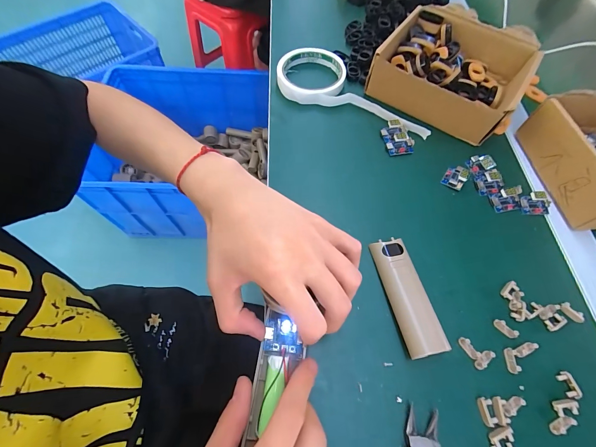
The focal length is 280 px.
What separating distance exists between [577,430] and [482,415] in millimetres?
70

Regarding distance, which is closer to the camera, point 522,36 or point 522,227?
point 522,227

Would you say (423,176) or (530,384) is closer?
(530,384)

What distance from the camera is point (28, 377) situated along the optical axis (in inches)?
8.73

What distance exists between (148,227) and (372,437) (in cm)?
93.4

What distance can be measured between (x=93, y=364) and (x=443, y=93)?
0.449m

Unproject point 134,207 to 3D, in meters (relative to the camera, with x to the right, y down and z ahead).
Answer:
(-0.473, -0.048, 0.819)

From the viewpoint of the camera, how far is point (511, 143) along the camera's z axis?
0.361 metres

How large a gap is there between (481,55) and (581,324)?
1.141 feet

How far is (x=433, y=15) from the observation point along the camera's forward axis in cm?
38.3

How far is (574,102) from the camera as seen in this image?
32.6 centimetres

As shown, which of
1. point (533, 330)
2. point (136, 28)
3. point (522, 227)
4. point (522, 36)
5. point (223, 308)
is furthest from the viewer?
point (136, 28)

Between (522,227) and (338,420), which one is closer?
(338,420)

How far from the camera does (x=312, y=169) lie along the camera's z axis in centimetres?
34.8

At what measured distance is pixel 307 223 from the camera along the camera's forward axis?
211mm

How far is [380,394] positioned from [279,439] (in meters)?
0.107

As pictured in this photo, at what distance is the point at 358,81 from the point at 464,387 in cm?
37.5

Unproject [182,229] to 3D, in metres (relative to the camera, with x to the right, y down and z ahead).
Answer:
(-0.390, 0.020, 0.957)

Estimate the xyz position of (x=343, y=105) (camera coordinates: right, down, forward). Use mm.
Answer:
(59, -154, 372)

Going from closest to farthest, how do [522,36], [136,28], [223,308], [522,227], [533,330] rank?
[223,308] → [533,330] → [522,227] → [522,36] → [136,28]

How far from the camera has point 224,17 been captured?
36.31 inches

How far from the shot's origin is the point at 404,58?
38.5 centimetres

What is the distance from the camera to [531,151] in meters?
0.334
